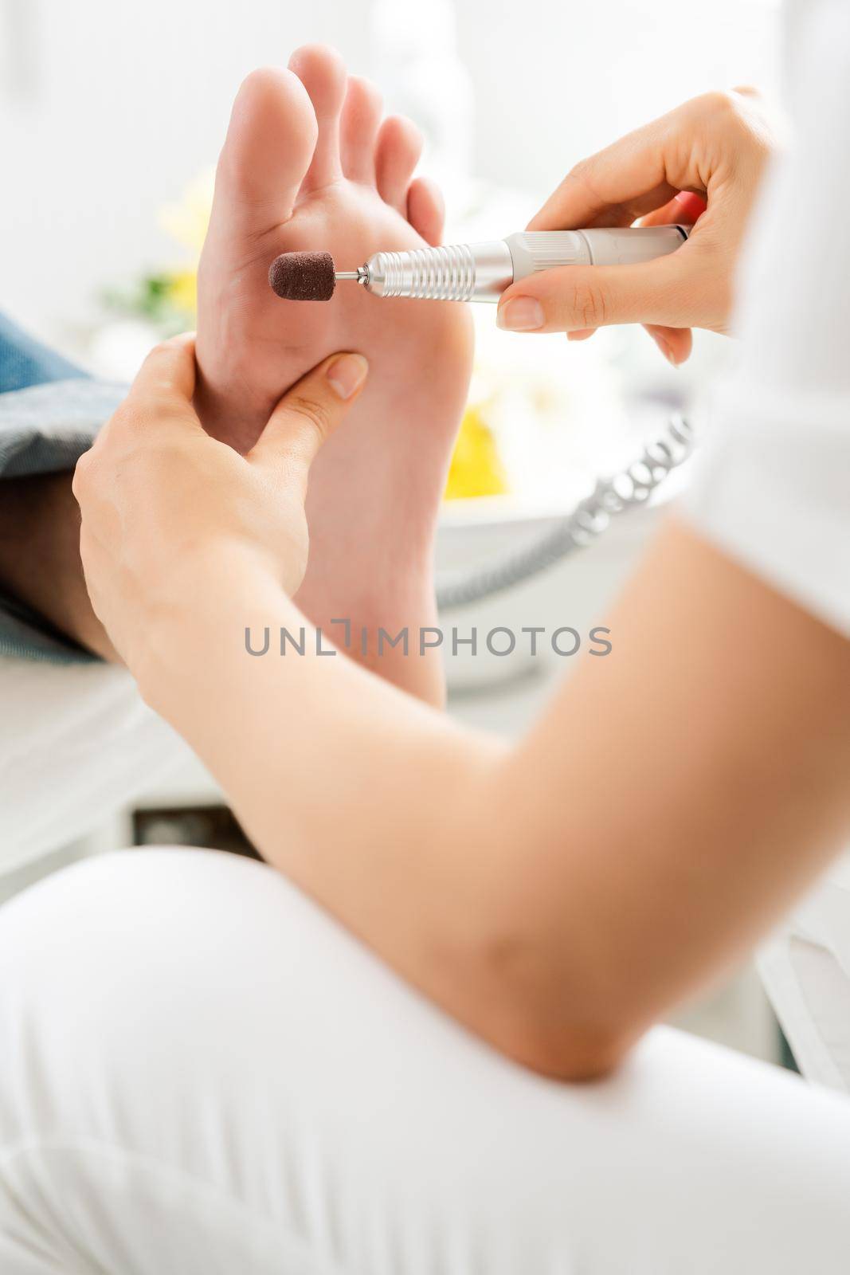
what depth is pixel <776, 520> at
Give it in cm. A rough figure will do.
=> Around 45 cm
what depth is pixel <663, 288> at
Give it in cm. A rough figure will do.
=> Around 69 cm
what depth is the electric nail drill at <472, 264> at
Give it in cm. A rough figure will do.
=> Around 67 cm
